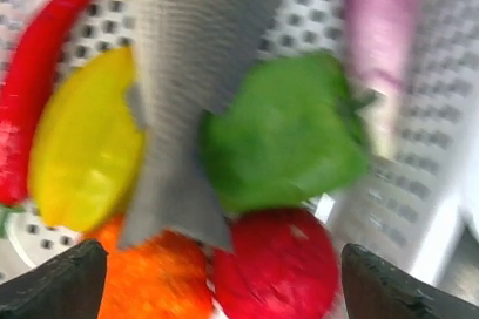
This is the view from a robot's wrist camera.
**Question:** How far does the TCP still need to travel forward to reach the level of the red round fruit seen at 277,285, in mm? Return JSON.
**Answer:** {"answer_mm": 19}

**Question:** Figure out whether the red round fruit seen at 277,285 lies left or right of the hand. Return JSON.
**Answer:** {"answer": "right"}

